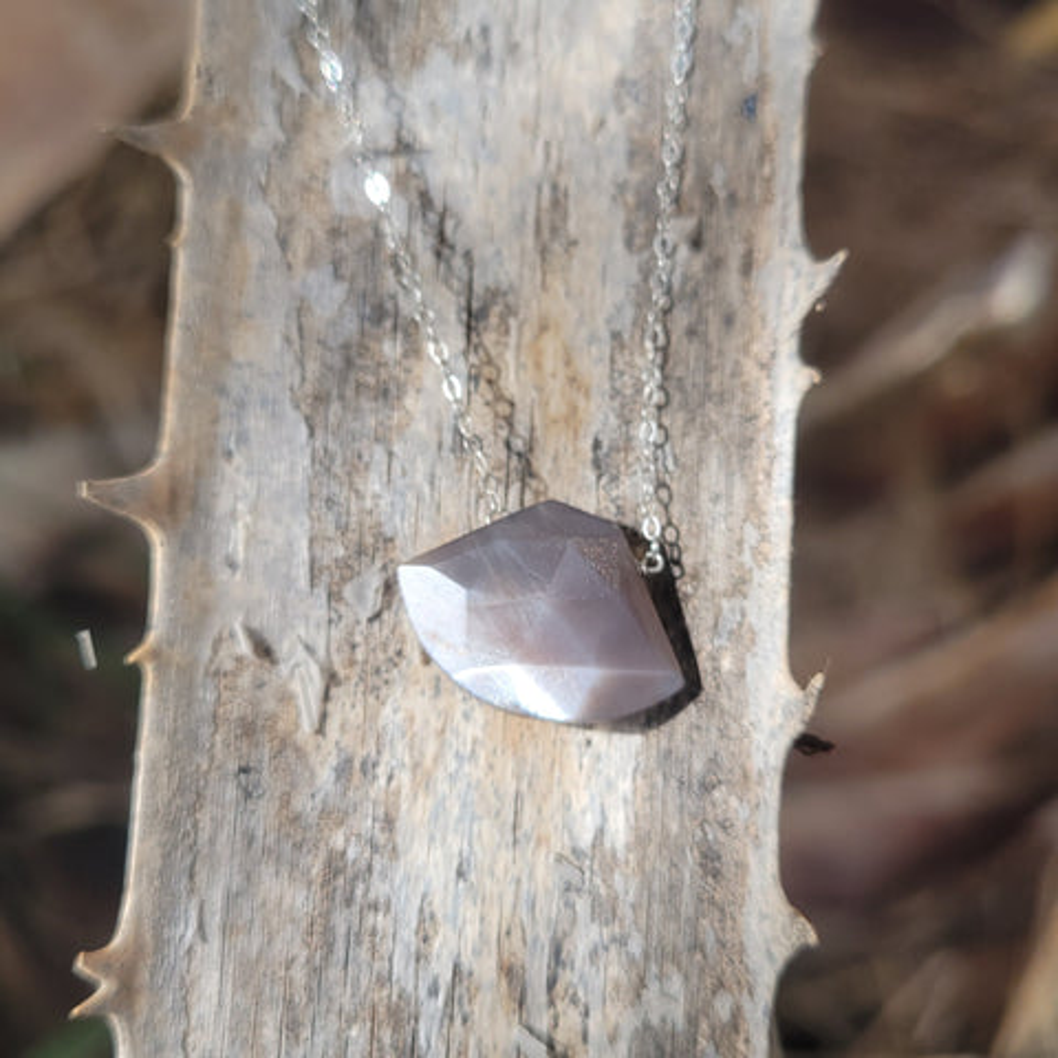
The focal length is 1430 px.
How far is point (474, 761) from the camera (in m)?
0.101
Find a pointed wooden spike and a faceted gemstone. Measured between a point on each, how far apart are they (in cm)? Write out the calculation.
Pointed wooden spike: pixel (124, 494), depth ≈ 10.0 cm
Faceted gemstone: pixel (543, 618), depth ≈ 10.4 cm
Offset across the image ≈ 3.1 cm
Depth offset = 10.4 - 10.0 = 0.4 cm
Distance = sqrt(offset across the image^2 + depth offset^2) = sqrt(3.1^2 + 0.4^2) = 3.1 cm
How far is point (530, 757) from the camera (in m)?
0.101
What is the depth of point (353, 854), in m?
0.100
